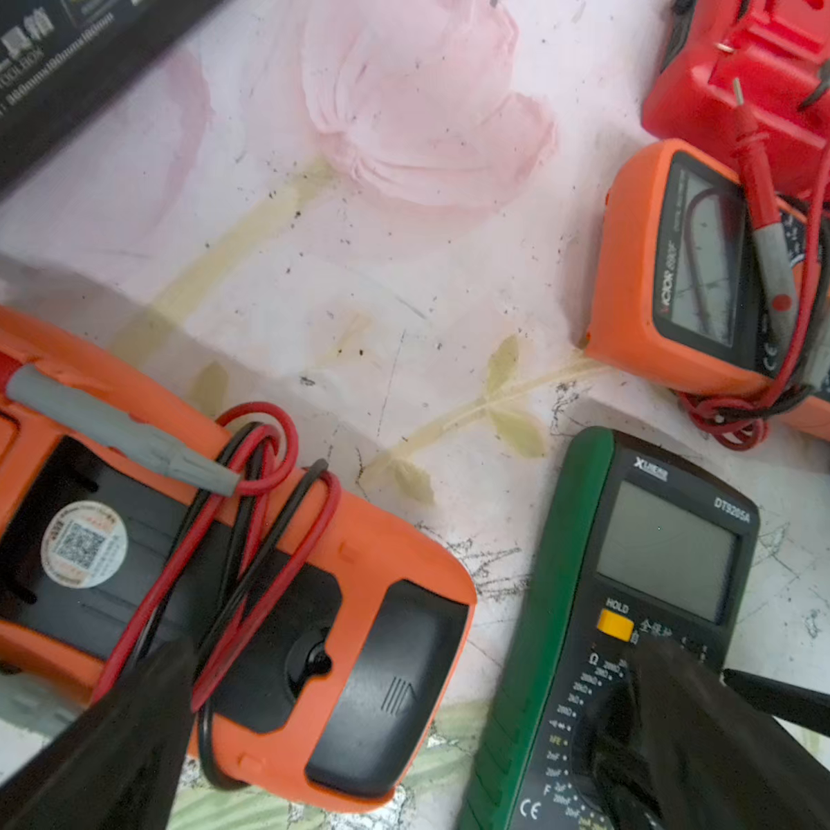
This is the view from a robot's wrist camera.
How far left/right, up/down and in/out from the fingertips is the orange multimeter at (106,547) in inches? Answer in JSON. Count right and up and forward as positive.
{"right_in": -3.1, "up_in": 0.1, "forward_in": 1.1}
Along the gripper's own up/down axis, how far is the orange analog meter at (689,274) from the gripper's pointing line in inches? Answer in JSON. Count up as positive.
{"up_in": 2.0}
Ignoring left-right and up-down, how far ahead of the fingers along the approach axis is the orange analog meter at (689,274) in inches? Answer in JSON.
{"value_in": 4.4}
Should the jaws be shifted right to match up with the orange analog meter at (689,274)? Answer in JSON.
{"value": true}
